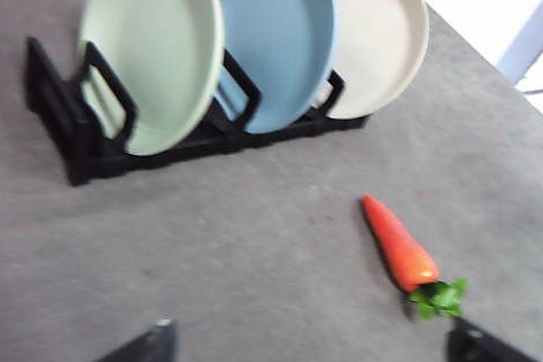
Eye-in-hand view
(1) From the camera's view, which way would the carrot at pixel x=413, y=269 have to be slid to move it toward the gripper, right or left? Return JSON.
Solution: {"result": "left"}
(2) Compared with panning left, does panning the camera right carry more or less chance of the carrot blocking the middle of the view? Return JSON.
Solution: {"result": "more"}
